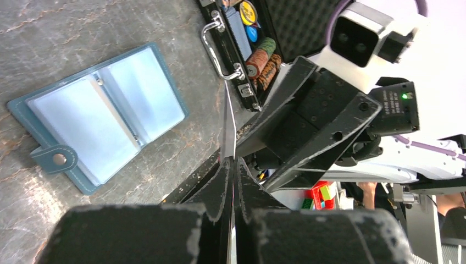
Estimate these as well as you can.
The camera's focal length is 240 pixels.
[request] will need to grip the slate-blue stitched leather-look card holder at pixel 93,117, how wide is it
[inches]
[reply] 4.0 inches
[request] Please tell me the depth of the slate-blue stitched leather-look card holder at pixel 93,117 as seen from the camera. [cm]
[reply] 23.2 centimeters
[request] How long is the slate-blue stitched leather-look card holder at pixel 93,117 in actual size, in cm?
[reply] 16.2 centimeters
